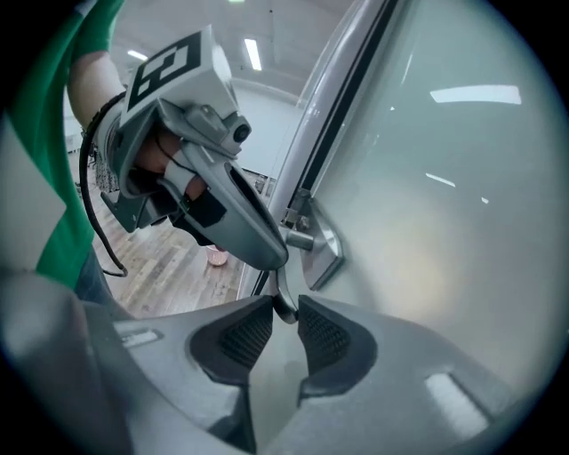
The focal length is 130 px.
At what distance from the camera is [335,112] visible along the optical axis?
160mm

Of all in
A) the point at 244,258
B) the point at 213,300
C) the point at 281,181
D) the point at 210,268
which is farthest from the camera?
the point at 210,268

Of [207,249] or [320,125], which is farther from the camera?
[207,249]

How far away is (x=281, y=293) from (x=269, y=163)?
475.8cm

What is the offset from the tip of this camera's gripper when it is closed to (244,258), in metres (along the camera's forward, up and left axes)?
(0.002, 0.028, 0.028)

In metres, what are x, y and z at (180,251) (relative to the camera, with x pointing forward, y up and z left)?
(1.131, -0.233, 1.064)

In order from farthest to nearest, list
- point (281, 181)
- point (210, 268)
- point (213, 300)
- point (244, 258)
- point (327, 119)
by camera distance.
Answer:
point (210, 268) → point (213, 300) → point (281, 181) → point (327, 119) → point (244, 258)

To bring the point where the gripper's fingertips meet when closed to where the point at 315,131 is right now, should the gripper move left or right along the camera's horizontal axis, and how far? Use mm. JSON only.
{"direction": "right", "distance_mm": 51}

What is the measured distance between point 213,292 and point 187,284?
0.783ft

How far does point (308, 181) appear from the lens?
0.22 m

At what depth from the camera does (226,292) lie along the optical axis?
3.309 feet

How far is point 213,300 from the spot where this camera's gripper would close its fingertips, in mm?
1117

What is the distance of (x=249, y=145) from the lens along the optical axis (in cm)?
394.3

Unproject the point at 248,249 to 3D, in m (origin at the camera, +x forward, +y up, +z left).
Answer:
(0.107, -0.018, 0.032)

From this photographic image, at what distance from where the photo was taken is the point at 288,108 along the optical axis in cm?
338.6

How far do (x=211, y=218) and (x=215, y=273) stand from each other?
1.25 meters

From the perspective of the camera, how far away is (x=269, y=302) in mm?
79

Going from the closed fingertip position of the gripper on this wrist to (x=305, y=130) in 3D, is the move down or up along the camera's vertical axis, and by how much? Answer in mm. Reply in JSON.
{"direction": "up", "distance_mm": 206}

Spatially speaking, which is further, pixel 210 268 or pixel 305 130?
pixel 210 268

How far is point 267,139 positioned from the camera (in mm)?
3860

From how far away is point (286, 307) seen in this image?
0.08 m

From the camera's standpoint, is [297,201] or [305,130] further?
[297,201]

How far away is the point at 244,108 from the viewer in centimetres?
336.7

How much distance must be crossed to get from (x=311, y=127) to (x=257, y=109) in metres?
4.94

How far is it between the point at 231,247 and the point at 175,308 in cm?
114.5

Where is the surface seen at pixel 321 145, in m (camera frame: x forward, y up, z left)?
(0.190, 0.131, -0.055)

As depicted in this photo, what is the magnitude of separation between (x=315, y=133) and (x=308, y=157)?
0.04m
